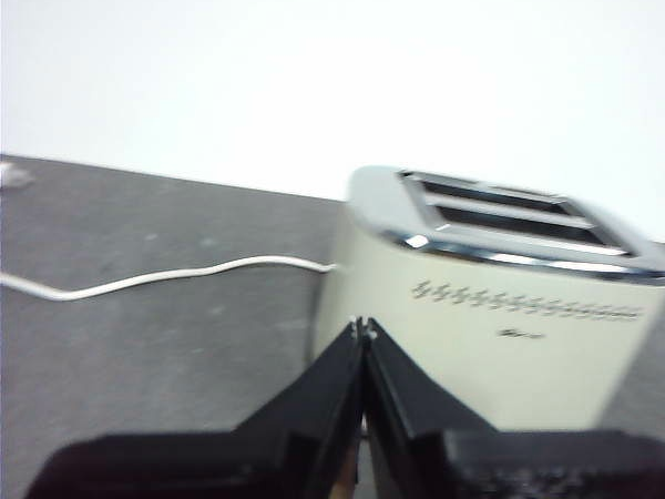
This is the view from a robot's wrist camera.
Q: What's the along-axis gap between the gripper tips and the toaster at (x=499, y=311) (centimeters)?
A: Approx. 18.4 centimeters.
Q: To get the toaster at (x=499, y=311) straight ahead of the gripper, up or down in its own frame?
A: Down.
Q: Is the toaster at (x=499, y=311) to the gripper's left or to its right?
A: Right.
